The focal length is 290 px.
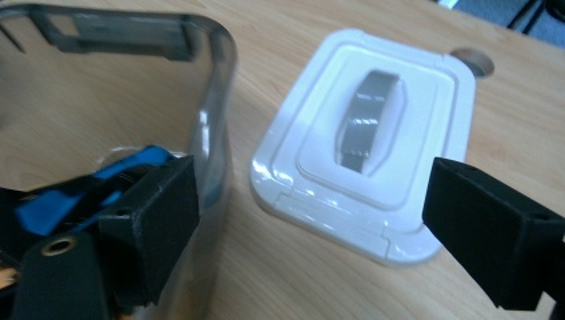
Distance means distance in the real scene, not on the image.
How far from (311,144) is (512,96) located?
22.3cm

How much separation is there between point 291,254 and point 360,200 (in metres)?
0.074

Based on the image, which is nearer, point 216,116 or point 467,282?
point 216,116

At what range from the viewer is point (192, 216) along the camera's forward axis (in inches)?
3.60

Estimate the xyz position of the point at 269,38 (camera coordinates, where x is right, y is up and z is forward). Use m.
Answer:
(-0.015, 0.148, 0.351)

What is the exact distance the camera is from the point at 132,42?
0.182 metres

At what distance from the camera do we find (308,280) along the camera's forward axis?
0.215m

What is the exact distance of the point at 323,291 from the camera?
0.694 ft

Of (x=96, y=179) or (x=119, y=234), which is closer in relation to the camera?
(x=119, y=234)

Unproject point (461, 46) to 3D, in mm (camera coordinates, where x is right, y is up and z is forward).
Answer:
(214, 135, 342)

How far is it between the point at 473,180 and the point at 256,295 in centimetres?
17.5

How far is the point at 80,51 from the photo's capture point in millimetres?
193

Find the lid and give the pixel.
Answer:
(360,140)

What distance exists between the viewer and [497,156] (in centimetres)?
26.7

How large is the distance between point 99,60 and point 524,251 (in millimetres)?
240

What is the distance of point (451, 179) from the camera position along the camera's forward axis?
0.286 ft

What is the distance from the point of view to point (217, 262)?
22.2 centimetres

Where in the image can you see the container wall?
(216,134)

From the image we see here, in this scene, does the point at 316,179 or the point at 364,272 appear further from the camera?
the point at 316,179
